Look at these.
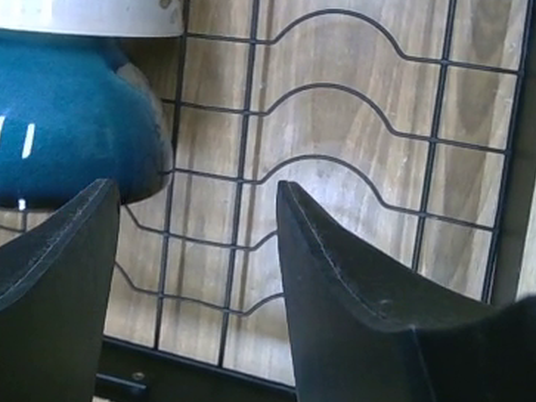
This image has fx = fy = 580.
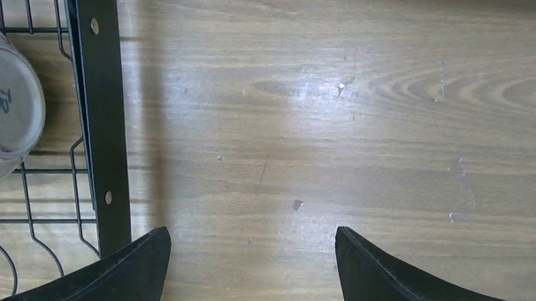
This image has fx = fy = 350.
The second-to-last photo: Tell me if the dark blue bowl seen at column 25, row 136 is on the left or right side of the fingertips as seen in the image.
left
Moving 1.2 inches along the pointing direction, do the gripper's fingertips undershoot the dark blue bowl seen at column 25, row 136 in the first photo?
Yes
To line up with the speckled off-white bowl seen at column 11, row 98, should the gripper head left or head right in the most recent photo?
left
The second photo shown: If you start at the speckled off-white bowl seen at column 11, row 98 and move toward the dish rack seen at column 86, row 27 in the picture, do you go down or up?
up
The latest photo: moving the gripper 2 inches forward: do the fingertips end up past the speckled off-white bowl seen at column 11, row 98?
No
